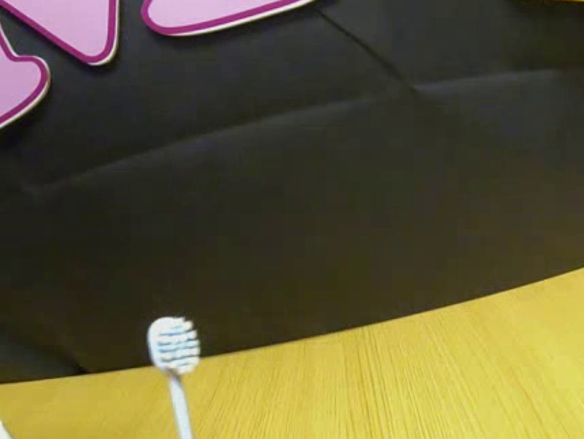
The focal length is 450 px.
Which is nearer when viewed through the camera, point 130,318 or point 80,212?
point 80,212

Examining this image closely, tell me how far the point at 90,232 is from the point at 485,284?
36.7 cm

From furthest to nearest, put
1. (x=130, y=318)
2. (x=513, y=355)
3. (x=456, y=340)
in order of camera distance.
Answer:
(x=130, y=318)
(x=456, y=340)
(x=513, y=355)

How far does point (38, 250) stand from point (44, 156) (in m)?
0.11

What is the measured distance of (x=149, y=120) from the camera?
0.33 metres

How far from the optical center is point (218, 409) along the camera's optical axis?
33.6 centimetres

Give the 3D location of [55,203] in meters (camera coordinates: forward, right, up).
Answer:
(0.348, -0.206, 0.021)

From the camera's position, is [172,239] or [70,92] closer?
[70,92]

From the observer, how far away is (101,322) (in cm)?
40.9

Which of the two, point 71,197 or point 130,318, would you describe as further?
point 130,318

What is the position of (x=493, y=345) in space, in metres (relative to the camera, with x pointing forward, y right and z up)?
(0.316, 0.169, -0.104)

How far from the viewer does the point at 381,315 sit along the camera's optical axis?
401mm

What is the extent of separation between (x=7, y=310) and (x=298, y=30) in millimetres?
434

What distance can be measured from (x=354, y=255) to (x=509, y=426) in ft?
0.66

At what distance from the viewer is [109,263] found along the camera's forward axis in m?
0.38

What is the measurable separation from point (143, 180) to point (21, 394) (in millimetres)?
380

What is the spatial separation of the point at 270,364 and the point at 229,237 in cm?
14.0

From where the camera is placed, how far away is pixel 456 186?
1.139 ft

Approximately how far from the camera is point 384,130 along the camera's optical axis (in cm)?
33.1

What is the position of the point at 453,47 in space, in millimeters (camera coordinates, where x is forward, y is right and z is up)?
(308, 136, 154)

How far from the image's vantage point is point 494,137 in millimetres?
331

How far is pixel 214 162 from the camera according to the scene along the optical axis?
1.114 ft

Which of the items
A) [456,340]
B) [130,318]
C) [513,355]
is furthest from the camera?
[130,318]
